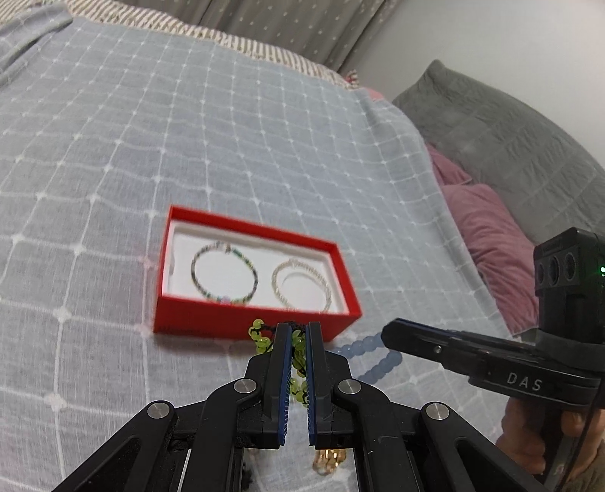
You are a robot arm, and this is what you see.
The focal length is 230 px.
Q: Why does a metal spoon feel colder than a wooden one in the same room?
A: Metal conducts heat away from your hand faster than wood does.
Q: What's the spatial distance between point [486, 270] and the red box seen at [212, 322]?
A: Best guess: 68.2 centimetres.
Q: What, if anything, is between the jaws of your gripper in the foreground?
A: A string of green beads
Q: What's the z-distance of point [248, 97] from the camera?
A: The camera is 62.7 centimetres from point [248, 97].
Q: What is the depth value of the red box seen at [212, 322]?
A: The red box seen at [212, 322] sits about 20.0 centimetres away.
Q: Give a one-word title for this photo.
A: Bracelets
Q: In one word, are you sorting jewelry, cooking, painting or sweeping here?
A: Sorting
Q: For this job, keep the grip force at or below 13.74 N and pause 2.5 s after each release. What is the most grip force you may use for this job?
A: The grip force may be at most 13.74 N.
